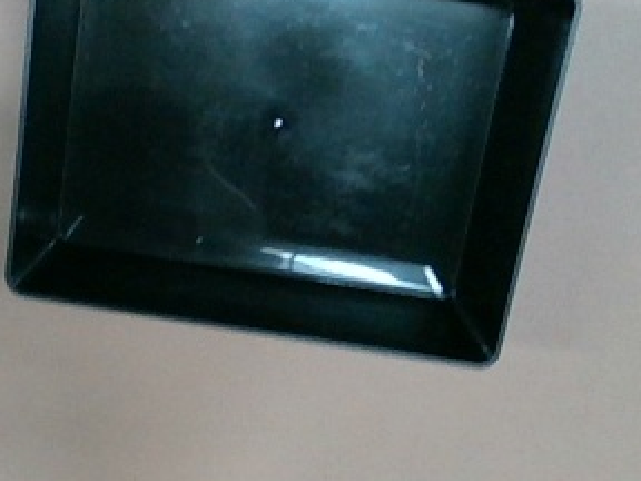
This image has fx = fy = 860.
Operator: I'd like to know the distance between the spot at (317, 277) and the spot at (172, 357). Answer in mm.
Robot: ~132 millimetres
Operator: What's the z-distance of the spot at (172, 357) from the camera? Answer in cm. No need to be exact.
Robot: ~68 centimetres
